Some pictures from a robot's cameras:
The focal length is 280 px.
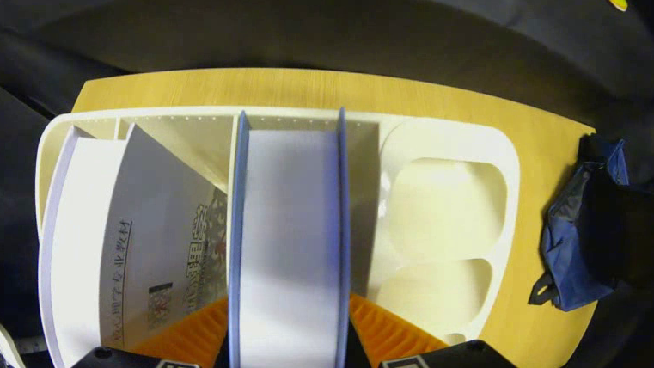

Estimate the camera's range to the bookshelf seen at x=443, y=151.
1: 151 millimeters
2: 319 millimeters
1
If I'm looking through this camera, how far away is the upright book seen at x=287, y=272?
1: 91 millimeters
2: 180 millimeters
1
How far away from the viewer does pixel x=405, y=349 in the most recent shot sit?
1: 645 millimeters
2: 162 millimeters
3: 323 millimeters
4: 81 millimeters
4
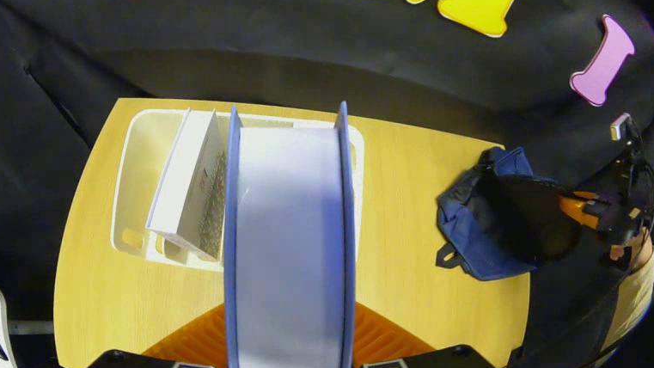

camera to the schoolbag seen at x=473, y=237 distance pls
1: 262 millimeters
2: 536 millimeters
2
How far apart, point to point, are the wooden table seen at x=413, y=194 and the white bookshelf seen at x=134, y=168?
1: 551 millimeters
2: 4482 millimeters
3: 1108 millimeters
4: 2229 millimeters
1
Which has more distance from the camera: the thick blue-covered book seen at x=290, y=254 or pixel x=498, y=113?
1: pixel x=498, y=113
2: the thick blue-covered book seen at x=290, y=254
1
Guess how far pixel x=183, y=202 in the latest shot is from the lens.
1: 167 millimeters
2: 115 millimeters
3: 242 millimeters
3
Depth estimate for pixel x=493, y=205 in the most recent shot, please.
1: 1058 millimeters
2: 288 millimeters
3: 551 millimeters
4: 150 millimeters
3
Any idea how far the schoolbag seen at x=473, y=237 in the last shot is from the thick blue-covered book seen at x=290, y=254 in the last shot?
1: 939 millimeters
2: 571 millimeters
2
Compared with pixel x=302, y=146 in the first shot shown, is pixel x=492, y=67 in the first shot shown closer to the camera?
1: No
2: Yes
1
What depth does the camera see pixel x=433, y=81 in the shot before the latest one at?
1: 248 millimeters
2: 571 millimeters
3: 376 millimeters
3
